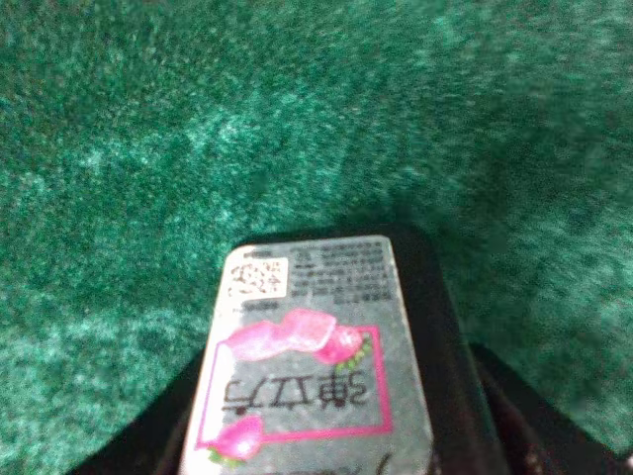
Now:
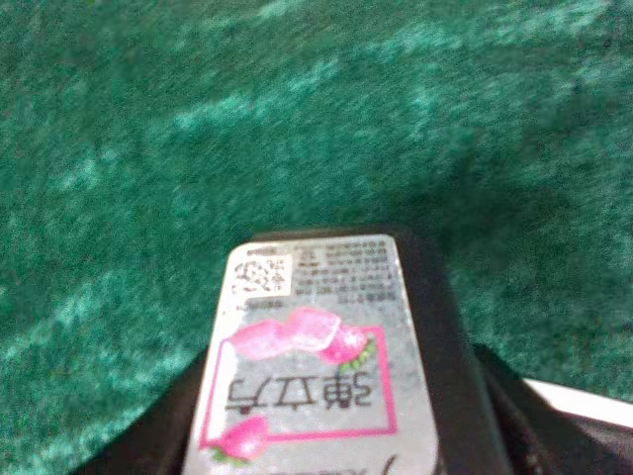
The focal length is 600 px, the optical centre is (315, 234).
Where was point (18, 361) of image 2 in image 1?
[93, 179]
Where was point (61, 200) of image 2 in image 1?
out of view
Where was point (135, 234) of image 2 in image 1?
[354, 44]
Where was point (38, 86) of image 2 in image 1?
out of view
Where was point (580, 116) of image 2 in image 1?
out of view
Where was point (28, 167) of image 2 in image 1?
out of view
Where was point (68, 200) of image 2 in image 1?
out of view
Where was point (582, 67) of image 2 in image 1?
out of view
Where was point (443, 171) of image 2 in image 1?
out of view
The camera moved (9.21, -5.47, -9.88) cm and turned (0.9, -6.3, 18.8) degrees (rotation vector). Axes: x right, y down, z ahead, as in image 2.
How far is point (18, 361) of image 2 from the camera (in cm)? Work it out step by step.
Match in image 1: (93, 179)
Lens distortion: small
Corrected for the turn = (93, 179) rotated by (-0.9, 6.3, -18.8) degrees = (160, 251)
Parallax in x = 160 - 18 = 142 px
Pixels from centre = 160 - 315 = -155 px
Depth = (focal length · move right - pixels from centre · move ahead) / parallax = (600 · 9.21 - (-155) · (-9.88)) / 142 = (5526 - 1531.4) / 142 = 3994.6 / 142 = 28.1 cm
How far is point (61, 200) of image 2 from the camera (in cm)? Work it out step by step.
Match in image 1: out of view, so can't triangulate
Estimated depth ≈ 26.2 cm
